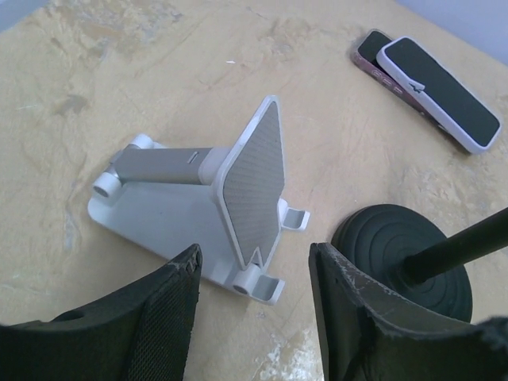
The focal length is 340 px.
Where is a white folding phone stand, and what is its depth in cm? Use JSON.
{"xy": [178, 198], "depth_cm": 21.4}
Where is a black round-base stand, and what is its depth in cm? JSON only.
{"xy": [386, 233], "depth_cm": 24.4}
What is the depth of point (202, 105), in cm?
26.8
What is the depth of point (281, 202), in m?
0.23
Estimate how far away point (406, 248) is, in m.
0.24
